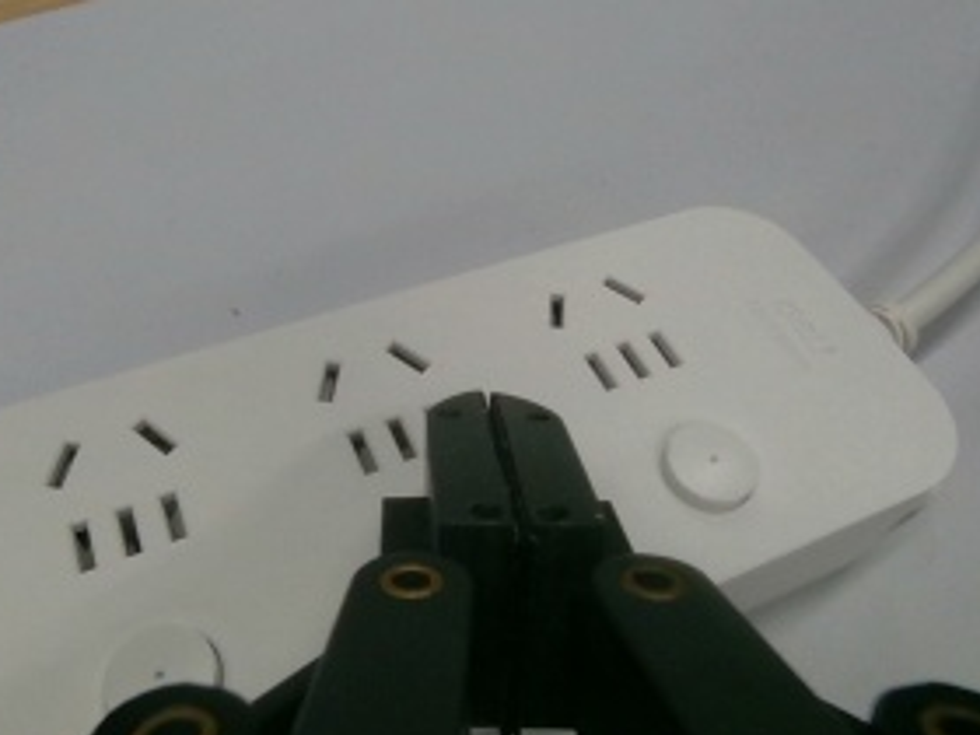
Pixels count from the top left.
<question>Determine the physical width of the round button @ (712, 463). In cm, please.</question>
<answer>1.4</answer>
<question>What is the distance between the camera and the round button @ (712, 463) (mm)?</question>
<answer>116</answer>
